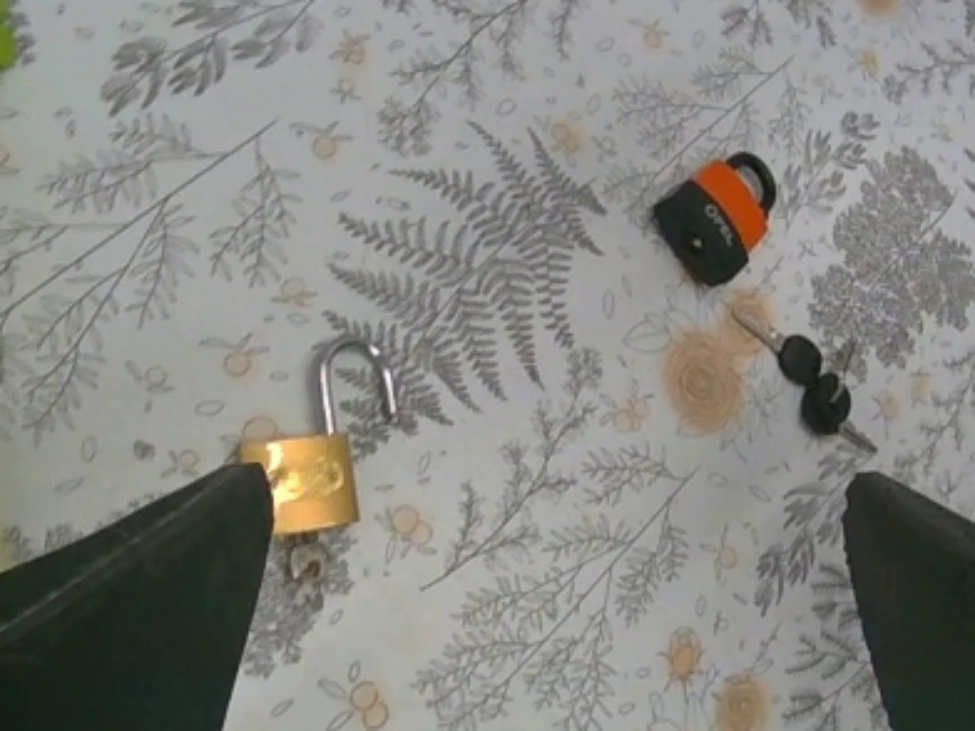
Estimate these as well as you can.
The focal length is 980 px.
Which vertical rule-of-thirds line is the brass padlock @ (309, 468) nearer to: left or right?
left
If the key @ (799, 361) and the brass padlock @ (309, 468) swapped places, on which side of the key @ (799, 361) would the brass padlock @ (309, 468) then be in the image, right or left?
right
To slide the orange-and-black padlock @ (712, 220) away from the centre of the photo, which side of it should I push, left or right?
left
